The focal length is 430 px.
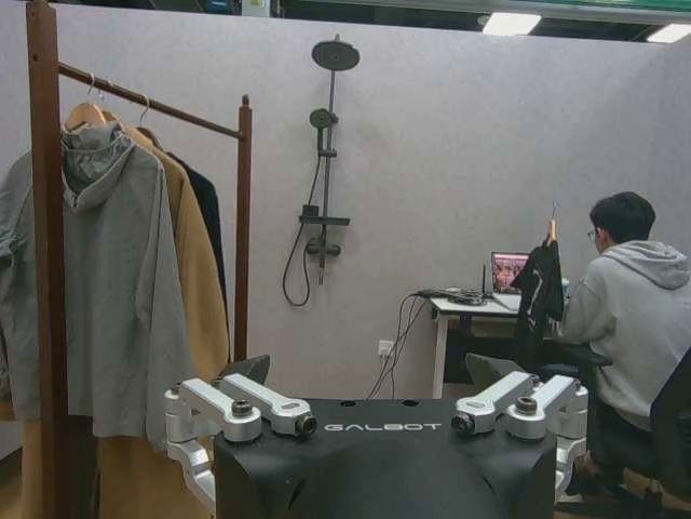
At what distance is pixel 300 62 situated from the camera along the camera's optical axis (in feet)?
7.624

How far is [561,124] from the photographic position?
2.369 metres

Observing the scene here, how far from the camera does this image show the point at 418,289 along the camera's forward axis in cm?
246.0

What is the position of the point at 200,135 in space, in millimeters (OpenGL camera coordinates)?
(-817, 729, -2346)

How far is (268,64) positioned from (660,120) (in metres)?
2.188

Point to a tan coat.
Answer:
(194, 269)

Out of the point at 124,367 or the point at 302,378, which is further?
the point at 302,378

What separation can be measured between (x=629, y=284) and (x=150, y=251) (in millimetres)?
1437

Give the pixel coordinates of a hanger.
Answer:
(552,230)

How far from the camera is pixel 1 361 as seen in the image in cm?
101.2

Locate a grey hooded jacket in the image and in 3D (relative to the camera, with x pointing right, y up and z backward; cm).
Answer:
[103,281], at (-52.9, -3.1, -91.2)

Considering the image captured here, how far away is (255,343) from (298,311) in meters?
0.316

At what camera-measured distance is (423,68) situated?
91.83 inches

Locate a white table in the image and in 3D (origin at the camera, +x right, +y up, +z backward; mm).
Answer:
(469,308), at (569, -195, -1987)

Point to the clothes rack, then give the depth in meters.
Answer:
(46, 249), 0.877 meters

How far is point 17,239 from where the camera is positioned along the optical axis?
3.167 ft

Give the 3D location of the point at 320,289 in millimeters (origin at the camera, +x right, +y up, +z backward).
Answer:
(-158, -128, -2455)

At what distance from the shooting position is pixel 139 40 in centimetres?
230.6

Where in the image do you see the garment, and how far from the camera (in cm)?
(207, 210), 104.8 cm

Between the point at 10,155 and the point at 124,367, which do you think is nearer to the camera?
the point at 124,367

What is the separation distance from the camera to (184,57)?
2.317m

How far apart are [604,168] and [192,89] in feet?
7.731

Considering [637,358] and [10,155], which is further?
[10,155]
